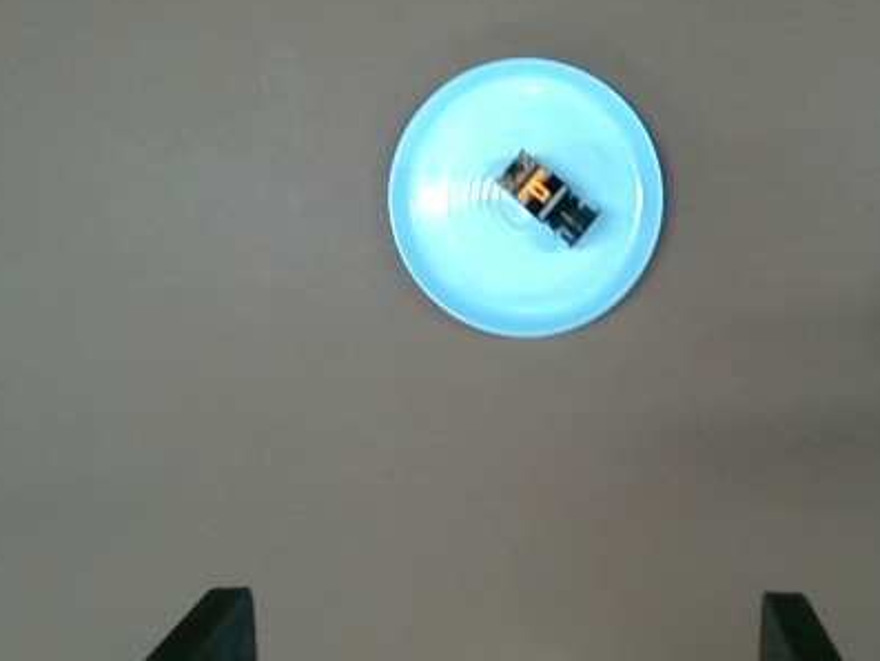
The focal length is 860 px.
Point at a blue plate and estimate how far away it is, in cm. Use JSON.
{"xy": [477, 251], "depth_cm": 59.4}
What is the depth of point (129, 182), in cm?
60.8
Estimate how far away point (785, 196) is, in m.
0.590
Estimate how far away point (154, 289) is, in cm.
61.4
